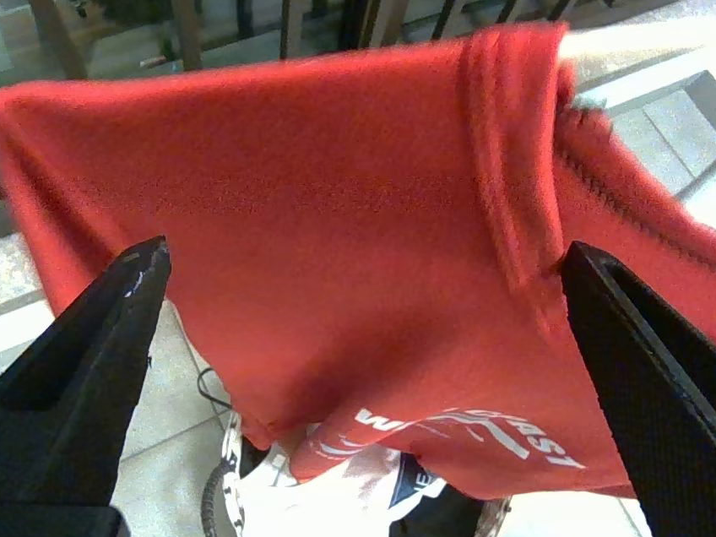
Q1. If you measured from the camera, would the point at (185, 490) or the point at (458, 531) be closer?
A1. the point at (458, 531)

Q2. For this image, determine the depth of the point at (10, 272). No need to be exact. Spell it out.
A2. seventy-four centimetres

Q3. How far is it from the point at (371, 462) over to the point at (387, 530)? No need to be exact. Spell it out.
A3. eleven centimetres

Q4. By what amount is the point at (148, 452) deeper than the point at (387, 530)? No need to be exact. Spell it out.
A4. twenty-five centimetres

